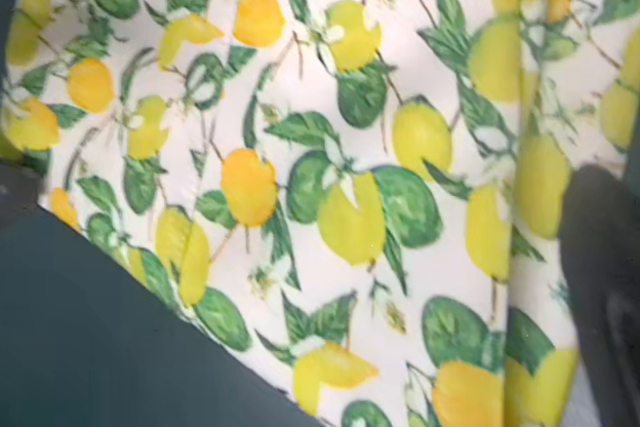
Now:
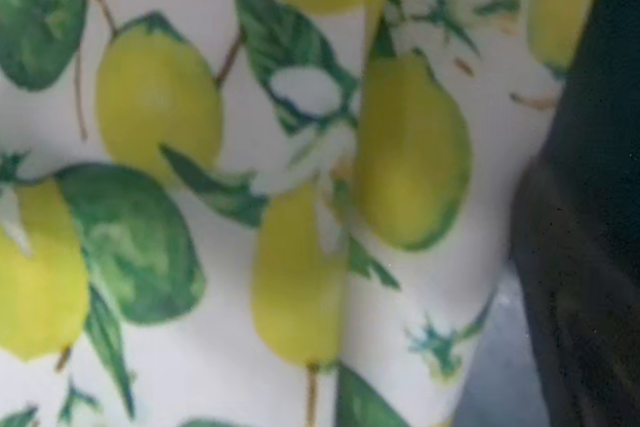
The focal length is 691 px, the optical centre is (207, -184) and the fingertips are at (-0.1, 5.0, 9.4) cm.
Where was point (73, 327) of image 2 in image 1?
[376, 249]
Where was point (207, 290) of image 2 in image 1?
[443, 232]
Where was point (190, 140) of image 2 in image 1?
[436, 157]
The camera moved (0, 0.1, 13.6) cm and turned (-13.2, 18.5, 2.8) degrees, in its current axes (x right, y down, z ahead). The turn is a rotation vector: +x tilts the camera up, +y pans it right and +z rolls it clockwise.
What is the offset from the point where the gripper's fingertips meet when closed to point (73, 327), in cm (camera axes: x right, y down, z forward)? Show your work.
In image 1: (376, 249)
Lens distortion: small
With the camera's turn undone = (376, 249) rotated by (13.2, -18.5, -2.8) degrees = (158, 41)
Shift in y = 41 - 327 = -286 px
Pixels from centre = 41 - (-184) = 225 px
Depth = (focal length · move down - pixels from centre · move ahead) / shift = (691 · 0.1 - 225 · 13.6) / (-286) = (69.1 - 3060) / (-286) = -2990.9 / (-286) = 10.5 cm
Right of the camera ≈ -2.1 cm
Down from the camera ≈ 7.3 cm
Offset = (right, down, depth) - fingertips = (-2.1, 7.3, 10.5) - (-0.1, 5.0, 9.4) = (-2.0, 2.3, 1.1) cm
Would closing now pinch that exact spot? no
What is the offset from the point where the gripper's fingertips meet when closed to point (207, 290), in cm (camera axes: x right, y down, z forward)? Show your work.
In image 1: (443, 232)
Lens distortion: small
With the camera's turn undone = (443, 232) rotated by (13.2, -18.5, -2.8) degrees = (213, 17)
Shift in y = 17 - 290 = -273 px
Pixels from centre = 17 - (-184) = 201 px
Depth = (focal length · move down - pixels from centre · move ahead) / shift = (691 · 0.1 - 201 · 13.6) / (-273) = (69.1 - 2733.6) / (-273) = -2664.5 / (-273) = 9.8 cm
Right of the camera ≈ 0.0 cm
Down from the camera ≈ 6.3 cm
Offset = (right, down, depth) - fingertips = (0.0, 6.3, 9.8) - (-0.1, 5.0, 9.4) = (0.1, 1.3, 0.4) cm
Would closing now pinch that exact spot? maybe
